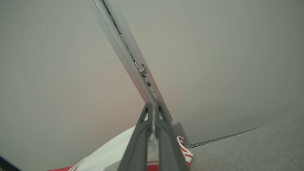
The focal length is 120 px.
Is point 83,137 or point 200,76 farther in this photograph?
point 83,137

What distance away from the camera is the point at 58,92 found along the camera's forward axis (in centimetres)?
40.6

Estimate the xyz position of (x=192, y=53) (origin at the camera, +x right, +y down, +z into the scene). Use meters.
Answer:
(0.117, -0.119, 0.333)

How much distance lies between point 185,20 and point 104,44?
0.242 m

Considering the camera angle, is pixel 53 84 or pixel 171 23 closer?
pixel 171 23

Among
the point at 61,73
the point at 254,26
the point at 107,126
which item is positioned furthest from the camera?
the point at 107,126

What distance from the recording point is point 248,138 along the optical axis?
17.1 centimetres

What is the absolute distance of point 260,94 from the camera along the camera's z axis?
0.369 meters

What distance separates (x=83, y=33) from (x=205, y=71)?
1.239 ft

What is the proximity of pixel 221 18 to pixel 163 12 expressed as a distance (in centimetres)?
14.7

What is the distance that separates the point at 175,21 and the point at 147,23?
76 millimetres

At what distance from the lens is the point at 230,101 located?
387mm

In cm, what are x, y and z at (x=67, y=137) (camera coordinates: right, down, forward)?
(-35.5, 17.8, 48.1)

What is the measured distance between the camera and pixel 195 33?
0.312 meters

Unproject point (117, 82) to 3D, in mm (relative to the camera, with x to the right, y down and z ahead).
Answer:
(-115, -42, 395)

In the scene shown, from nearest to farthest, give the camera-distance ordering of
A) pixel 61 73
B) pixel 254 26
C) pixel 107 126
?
1. pixel 254 26
2. pixel 61 73
3. pixel 107 126

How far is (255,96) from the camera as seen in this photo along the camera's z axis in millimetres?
373

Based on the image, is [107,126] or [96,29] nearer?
[96,29]

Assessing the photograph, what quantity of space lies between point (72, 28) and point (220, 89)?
485 millimetres

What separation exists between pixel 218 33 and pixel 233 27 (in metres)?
0.039

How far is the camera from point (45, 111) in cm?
43.8

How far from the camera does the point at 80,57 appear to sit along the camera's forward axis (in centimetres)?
36.1

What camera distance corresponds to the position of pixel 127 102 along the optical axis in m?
0.422
